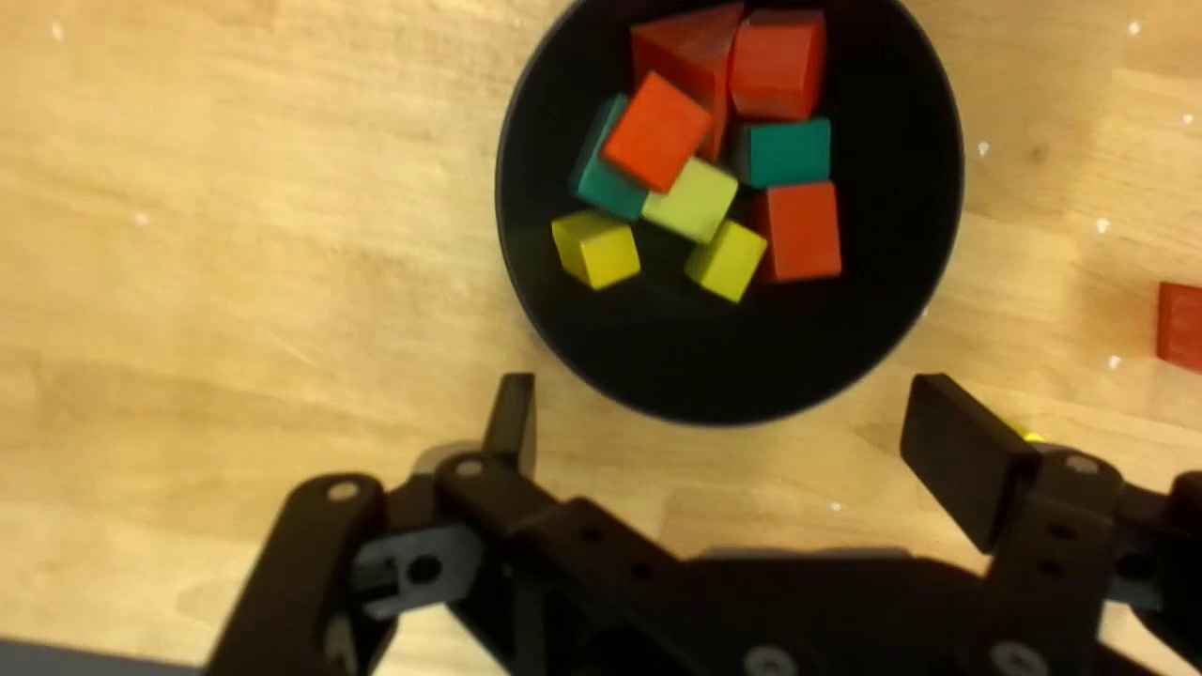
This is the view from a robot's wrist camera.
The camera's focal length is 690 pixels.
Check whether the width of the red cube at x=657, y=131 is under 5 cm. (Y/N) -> Y.
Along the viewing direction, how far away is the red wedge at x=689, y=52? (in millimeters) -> 253 mm.
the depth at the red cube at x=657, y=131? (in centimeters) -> 24.9 cm.
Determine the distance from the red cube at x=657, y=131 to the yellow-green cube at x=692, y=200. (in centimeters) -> 3.6 cm.
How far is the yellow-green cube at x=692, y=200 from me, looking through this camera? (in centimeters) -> 27.4 cm.
